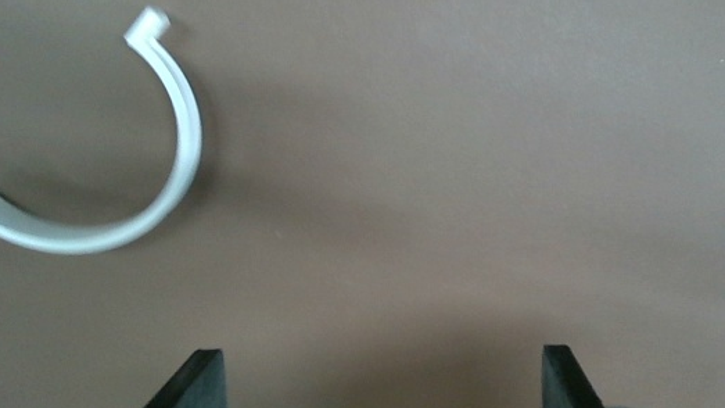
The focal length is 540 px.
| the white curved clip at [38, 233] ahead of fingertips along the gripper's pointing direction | 7.5in |
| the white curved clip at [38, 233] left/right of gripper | left |
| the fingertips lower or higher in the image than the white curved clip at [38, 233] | lower |
